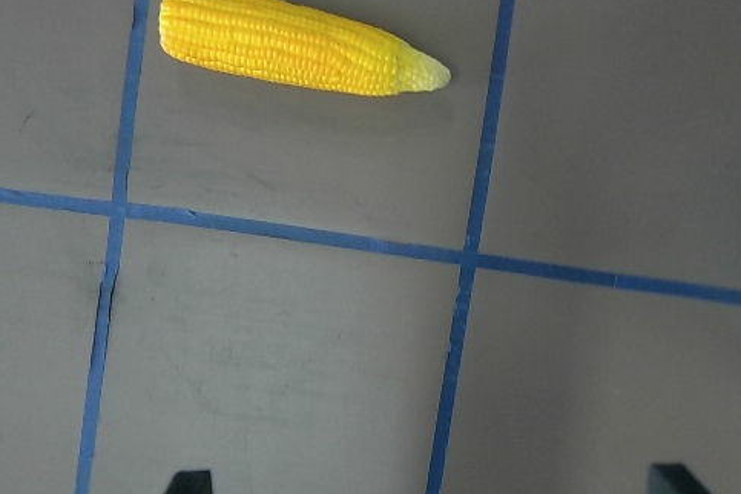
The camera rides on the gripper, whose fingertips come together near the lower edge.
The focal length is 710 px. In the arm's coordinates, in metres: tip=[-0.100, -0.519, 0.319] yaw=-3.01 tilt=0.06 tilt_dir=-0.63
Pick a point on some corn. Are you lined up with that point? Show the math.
Corn: pixel (233, 31)
Where the gripper would land: (408, 284)
Error right in the image ≈ -0.106 m
Error up in the image ≈ 0.160 m
Image right, in the arm's axes = (cos(yaw), sin(yaw)) = (cos(-3.01), sin(-3.01)) = (-0.991, -0.131)
Image up, in the arm's axes = (-sin(yaw), cos(yaw)) = (0.131, -0.991)
Move = error right * image right + error up * image up = -0.106 * (-0.991, -0.131) + 0.160 * (0.131, -0.991) = (0.126, -0.145) m
Goal = tip + move = (-0.100, -0.519) + (0.126, -0.145) = (0.026, -0.664) m
Length of the move = sqrt(0.126^2 + (-0.145)^2) = 0.192 m
Lined up (within 0.02 m)? 0.192 >= 0.02, so no
